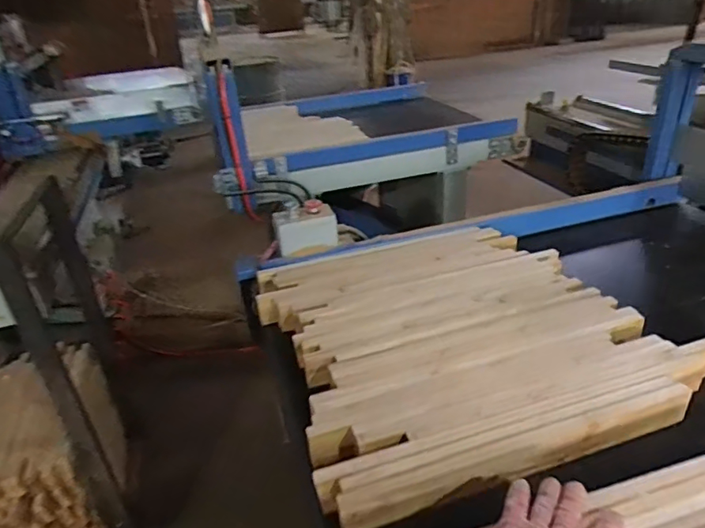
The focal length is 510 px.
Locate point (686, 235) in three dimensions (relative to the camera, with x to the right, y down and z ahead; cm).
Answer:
(75.6, -6.5, 116.3)

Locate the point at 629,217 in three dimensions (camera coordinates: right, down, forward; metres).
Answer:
(0.681, -0.114, 1.261)

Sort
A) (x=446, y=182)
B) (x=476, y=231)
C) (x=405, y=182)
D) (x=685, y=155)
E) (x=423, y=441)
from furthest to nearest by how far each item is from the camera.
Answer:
(x=405, y=182) > (x=446, y=182) > (x=685, y=155) > (x=476, y=231) > (x=423, y=441)

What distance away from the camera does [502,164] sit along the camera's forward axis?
8.663 ft

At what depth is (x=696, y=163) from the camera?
4.201 feet

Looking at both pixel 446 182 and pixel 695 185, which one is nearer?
pixel 695 185

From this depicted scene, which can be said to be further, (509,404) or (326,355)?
(326,355)

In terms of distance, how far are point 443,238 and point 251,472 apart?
1.122 meters

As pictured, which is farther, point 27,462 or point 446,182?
point 446,182

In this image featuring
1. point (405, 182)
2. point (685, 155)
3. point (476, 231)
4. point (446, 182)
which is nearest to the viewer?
point (476, 231)

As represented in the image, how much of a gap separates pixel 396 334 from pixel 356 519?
0.312 meters

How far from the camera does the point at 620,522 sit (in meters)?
0.536

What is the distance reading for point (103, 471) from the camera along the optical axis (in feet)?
4.833

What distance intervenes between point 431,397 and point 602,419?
0.728ft

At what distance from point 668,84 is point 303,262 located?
38.14 inches

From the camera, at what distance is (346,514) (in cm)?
59.4

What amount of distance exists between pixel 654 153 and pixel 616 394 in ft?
2.835

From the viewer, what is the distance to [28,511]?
1190 millimetres

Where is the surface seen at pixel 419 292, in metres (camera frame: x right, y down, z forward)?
(0.124, 0.052, 0.956)

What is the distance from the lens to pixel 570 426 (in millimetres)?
666

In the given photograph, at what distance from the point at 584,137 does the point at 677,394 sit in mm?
2026

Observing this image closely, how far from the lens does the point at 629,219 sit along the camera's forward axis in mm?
1257

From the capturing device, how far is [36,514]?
1179 mm
